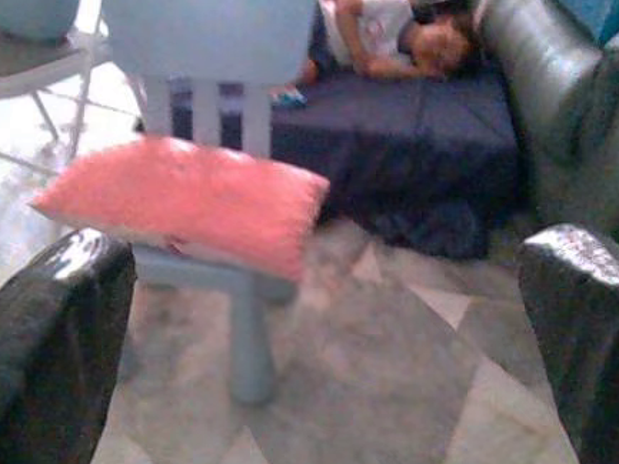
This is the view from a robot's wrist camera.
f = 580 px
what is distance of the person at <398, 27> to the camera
154.7 centimeters or so.
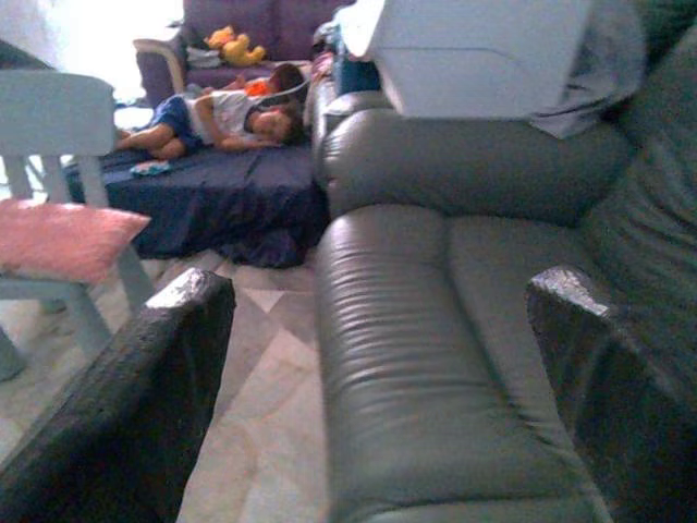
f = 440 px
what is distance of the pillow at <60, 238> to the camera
94.4 centimeters or so.
